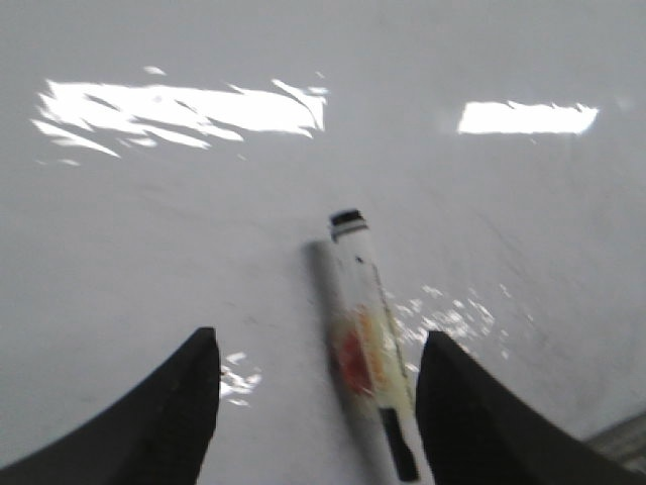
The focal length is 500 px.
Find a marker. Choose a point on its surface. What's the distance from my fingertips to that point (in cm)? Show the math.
Where the fingertips would meet: pixel (321, 363), depth ≈ 11.6 cm
Marker: pixel (368, 351), depth ≈ 19.4 cm
Forward = object depth - fingertip depth = 19.4 - 11.6 = 7.8 cm
Right of the fingertips ≈ 1.8 cm
Down from the fingertips ≈ 1.7 cm
Total distance = √(forward² + right² + down²) = √(7.8² + 1.8² + 1.7²) = 8.2 cm
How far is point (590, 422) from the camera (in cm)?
28.4
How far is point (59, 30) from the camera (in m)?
0.188
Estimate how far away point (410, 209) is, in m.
0.252
